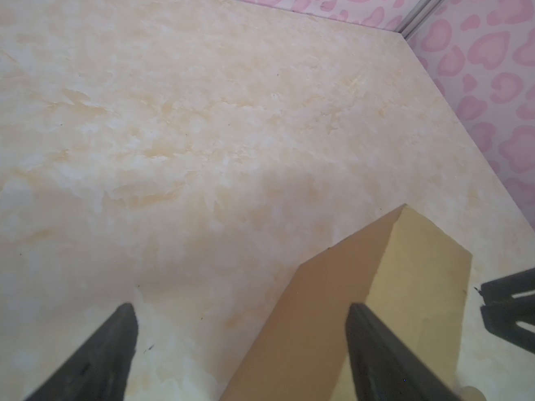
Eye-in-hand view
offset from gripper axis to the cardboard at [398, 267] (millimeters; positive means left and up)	[-91, -30]
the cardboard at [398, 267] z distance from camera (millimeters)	154
